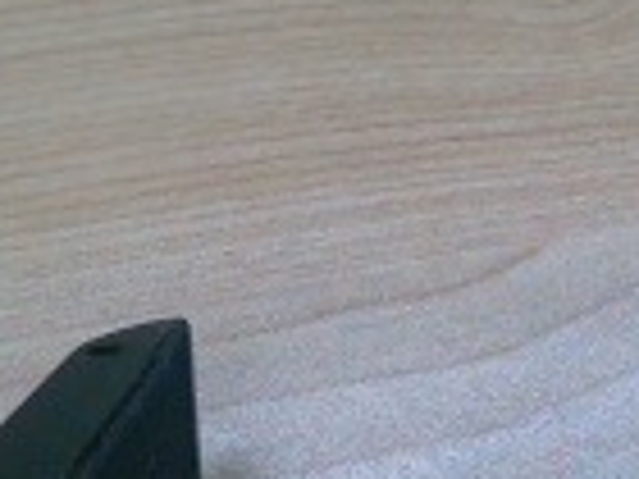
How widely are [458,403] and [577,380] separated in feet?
0.047

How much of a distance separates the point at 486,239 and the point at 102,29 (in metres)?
0.066

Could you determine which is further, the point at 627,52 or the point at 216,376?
the point at 627,52

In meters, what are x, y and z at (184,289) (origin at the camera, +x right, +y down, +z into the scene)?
(-0.016, 0.006, 0.124)

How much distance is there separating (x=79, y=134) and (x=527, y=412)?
7.1cm

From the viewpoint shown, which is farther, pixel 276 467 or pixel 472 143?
pixel 472 143

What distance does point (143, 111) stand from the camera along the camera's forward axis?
0.141 metres

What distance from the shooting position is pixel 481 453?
10.8 centimetres

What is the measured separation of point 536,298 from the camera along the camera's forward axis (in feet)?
0.392

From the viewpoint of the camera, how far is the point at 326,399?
0.114m

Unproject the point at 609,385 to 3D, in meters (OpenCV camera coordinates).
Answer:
(0.034, 0.017, 0.112)

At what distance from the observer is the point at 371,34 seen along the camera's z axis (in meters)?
0.147

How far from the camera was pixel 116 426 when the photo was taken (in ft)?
0.254

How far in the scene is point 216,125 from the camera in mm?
139

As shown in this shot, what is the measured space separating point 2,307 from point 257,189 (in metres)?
0.035

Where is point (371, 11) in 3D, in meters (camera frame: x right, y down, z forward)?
(0.008, -0.033, 0.150)

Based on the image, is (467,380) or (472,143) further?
(472,143)

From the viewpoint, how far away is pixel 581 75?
0.140 meters

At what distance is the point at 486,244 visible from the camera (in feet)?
0.409

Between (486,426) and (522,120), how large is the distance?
0.151 ft

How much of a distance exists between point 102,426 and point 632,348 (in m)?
0.066
